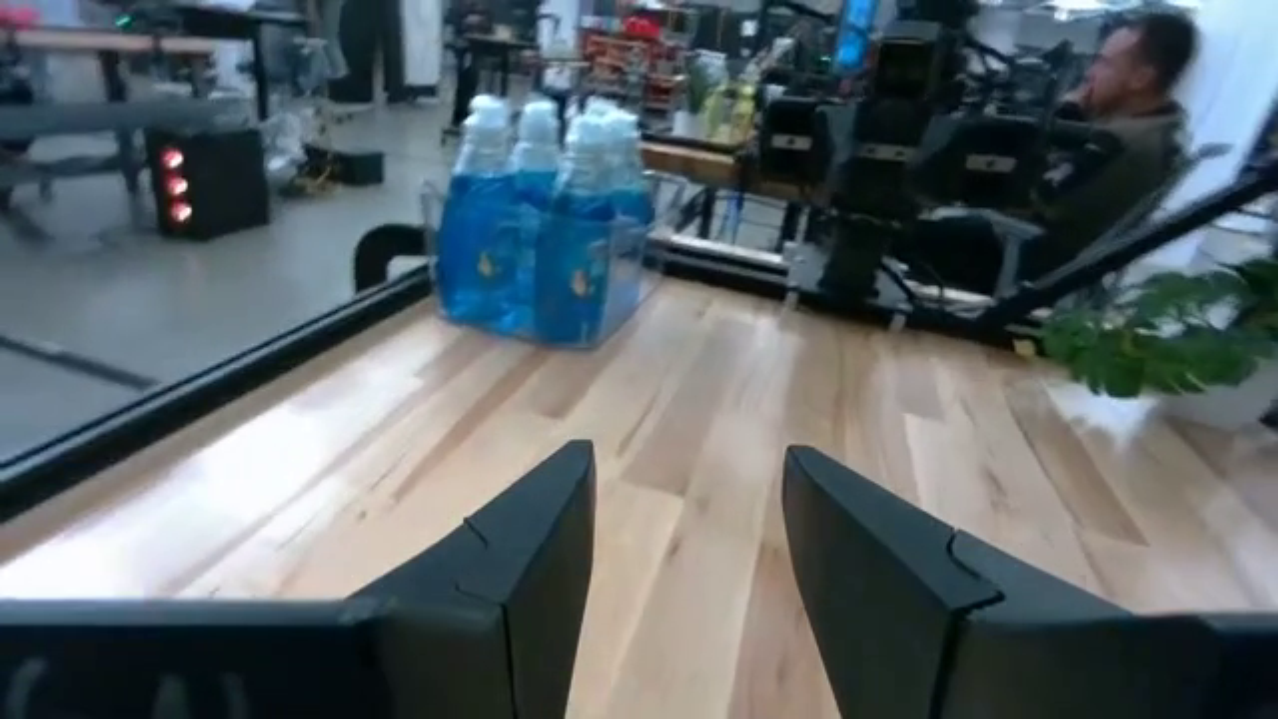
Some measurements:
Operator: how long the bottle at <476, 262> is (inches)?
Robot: 7.0
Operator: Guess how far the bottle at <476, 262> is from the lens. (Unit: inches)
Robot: 20.0
